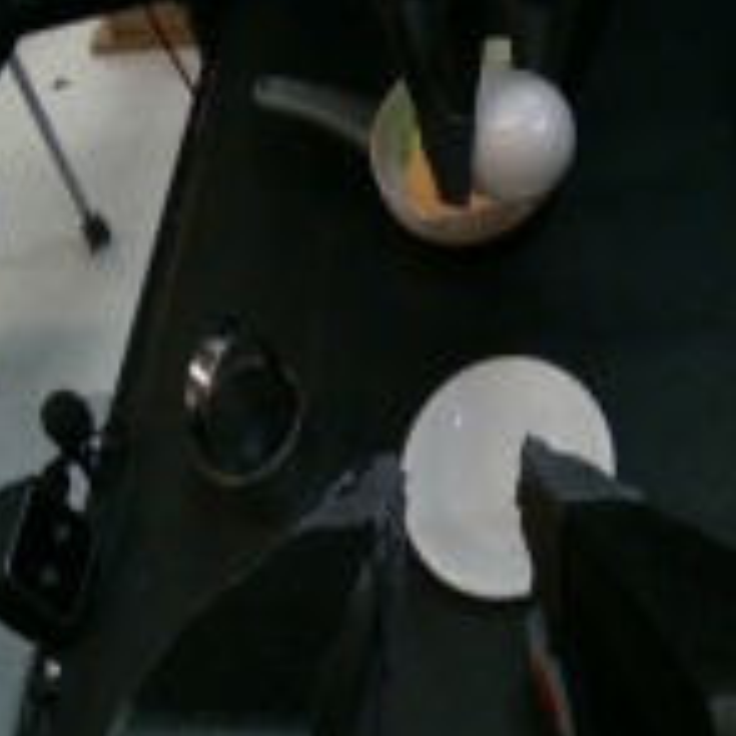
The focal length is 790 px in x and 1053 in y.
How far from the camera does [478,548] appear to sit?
379 millimetres

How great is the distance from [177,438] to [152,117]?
178.3 cm

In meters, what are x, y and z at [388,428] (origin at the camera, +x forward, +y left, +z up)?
(0.434, -0.012, -0.025)

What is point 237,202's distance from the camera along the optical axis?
1.887 feet

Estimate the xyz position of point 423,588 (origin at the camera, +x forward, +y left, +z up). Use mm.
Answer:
(381, -27, -81)

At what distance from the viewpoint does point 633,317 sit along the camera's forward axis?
430 millimetres

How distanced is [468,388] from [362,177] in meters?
0.174

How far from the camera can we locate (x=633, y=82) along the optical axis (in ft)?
1.747

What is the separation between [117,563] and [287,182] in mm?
238

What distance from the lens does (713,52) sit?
527 millimetres

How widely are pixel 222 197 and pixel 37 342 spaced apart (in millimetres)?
1307

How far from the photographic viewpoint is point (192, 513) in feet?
1.450

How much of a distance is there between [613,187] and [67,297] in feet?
5.073

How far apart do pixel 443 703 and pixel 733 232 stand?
0.266 metres

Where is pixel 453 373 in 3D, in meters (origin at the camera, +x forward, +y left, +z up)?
(0.442, -0.048, -0.002)

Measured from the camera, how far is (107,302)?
5.756ft

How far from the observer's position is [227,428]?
40.5cm

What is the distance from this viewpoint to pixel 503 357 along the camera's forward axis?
438 mm
